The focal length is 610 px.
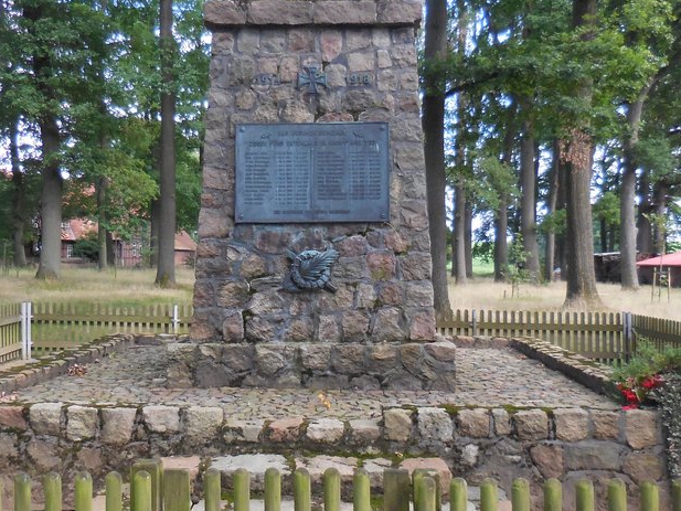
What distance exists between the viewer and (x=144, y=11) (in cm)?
2156

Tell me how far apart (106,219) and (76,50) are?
6409 mm

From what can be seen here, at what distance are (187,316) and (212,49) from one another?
6203 millimetres

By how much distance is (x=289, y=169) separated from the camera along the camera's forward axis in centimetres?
634

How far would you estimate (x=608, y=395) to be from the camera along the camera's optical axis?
5.35 m

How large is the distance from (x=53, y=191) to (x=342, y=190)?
17079 millimetres

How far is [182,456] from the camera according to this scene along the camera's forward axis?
4441 mm

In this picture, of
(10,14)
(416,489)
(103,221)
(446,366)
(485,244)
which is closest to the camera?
(416,489)

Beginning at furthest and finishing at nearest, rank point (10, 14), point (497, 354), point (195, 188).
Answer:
1. point (195, 188)
2. point (10, 14)
3. point (497, 354)

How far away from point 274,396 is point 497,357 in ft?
12.3

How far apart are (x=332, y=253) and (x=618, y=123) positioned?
10.7 m

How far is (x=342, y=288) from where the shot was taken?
21.0 ft

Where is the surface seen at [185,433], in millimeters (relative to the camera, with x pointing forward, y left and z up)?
(4528, 1161, -1332)

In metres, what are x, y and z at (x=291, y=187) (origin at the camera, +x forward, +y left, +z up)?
(6.35, 0.51, 0.71)

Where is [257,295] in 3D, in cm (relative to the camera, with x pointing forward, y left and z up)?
(640, 88, -42)

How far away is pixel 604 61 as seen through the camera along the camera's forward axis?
1239 cm

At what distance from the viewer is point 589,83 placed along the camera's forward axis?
1282cm

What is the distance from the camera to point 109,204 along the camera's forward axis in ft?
74.7

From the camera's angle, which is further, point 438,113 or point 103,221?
point 103,221

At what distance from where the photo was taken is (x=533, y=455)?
451cm

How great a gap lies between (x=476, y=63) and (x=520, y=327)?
5191 millimetres

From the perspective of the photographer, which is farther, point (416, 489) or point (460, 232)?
point (460, 232)

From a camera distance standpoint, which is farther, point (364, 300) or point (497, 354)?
point (497, 354)
